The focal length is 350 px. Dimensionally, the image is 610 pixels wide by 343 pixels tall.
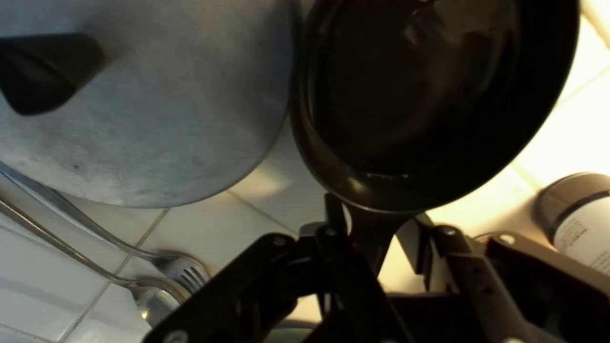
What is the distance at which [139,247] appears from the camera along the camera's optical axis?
8.65 inches

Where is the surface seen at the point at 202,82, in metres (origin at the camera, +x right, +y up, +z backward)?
(-0.039, 0.034, -0.131)

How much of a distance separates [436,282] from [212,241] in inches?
5.71

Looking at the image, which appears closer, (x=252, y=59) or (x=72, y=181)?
(x=252, y=59)

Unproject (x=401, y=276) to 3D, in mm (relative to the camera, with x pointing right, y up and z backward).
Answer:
(63, -69, -235)

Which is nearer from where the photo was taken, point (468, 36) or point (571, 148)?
point (468, 36)

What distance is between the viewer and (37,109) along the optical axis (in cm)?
10.3

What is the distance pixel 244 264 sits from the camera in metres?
0.107

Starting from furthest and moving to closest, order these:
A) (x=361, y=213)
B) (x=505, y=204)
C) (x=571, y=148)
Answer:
1. (x=505, y=204)
2. (x=571, y=148)
3. (x=361, y=213)

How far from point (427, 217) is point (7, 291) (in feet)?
0.945

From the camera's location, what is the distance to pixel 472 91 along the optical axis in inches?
5.48

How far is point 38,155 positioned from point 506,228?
0.247 metres

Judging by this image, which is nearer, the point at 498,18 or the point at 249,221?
the point at 498,18

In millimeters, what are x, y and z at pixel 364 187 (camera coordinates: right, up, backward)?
(24, -6, -149)

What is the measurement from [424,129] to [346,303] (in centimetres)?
9.3

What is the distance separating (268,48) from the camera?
0.125m

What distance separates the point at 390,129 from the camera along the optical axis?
0.153 meters

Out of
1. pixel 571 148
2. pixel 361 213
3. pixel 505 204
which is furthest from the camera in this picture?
pixel 505 204

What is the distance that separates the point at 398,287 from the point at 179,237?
0.149 m

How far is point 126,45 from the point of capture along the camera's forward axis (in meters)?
0.124

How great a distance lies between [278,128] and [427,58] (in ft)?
0.215

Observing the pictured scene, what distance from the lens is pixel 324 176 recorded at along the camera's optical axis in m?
0.140

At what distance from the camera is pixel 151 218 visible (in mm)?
207
